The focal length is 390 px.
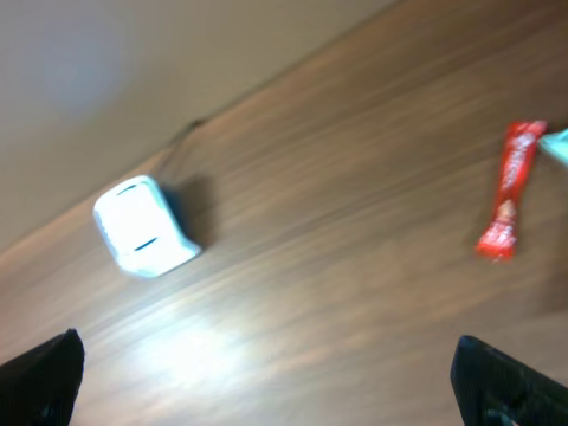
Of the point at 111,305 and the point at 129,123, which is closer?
the point at 129,123

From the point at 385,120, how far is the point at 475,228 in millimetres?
172

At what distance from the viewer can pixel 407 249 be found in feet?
1.49

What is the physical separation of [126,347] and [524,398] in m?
0.59

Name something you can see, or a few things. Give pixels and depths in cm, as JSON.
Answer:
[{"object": "red stick packet", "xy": [509, 187], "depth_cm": 41.5}, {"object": "scanner", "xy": [144, 225], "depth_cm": 51.1}]

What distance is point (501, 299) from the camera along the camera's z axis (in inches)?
16.07

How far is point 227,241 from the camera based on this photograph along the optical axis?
1.777 feet

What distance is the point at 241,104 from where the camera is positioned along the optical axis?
22.93 inches

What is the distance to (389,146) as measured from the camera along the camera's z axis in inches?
19.19

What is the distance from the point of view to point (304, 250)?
1.635 feet

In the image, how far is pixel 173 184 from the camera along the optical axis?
0.60 meters

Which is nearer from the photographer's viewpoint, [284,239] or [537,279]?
[537,279]

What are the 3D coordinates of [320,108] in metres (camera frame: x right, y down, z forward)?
(0.050, -0.145, 0.534)

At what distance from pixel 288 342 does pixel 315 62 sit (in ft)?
1.27

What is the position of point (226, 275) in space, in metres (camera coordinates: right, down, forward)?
(-0.080, 0.086, 0.531)

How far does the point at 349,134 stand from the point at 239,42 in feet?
0.60

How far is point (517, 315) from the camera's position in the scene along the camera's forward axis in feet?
1.31

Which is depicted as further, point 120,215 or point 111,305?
point 111,305
